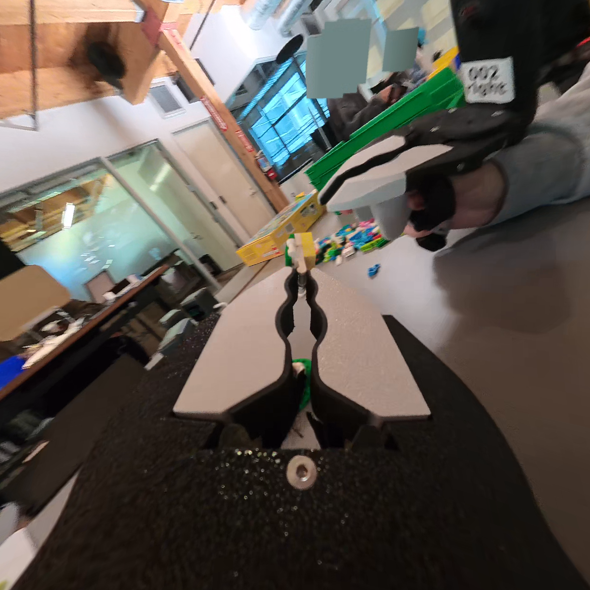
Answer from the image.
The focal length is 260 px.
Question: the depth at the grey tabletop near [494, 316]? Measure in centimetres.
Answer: ~17.7 centimetres

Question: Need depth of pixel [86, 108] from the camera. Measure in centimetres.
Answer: ~350.9 centimetres

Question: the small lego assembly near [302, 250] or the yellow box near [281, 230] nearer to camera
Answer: The small lego assembly

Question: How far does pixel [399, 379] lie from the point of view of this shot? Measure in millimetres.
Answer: ~72 millimetres

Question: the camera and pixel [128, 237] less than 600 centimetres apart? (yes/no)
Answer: Yes

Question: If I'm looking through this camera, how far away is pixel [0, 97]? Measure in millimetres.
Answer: ~2885 millimetres

